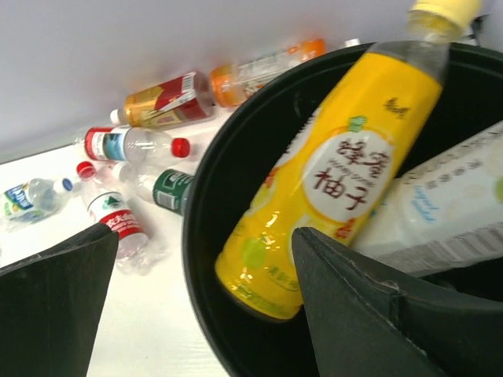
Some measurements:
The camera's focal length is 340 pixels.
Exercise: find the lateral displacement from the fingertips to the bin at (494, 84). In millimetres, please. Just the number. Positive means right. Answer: 168
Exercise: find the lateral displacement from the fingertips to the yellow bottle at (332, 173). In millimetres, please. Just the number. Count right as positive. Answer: 72
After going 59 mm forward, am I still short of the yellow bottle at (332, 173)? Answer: No.
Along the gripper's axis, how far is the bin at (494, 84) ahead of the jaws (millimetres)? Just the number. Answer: 89
